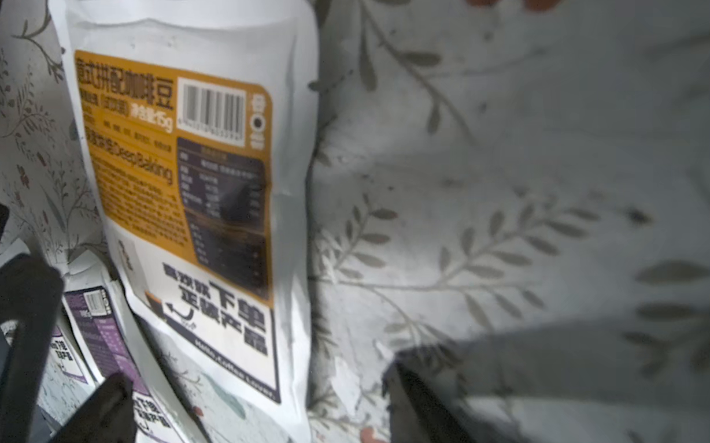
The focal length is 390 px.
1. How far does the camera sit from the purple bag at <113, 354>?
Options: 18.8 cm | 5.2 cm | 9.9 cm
18.8 cm
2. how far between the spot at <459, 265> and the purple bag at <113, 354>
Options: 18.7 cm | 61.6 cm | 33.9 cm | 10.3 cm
18.7 cm
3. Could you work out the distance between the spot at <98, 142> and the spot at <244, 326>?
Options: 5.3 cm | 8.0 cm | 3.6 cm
8.0 cm
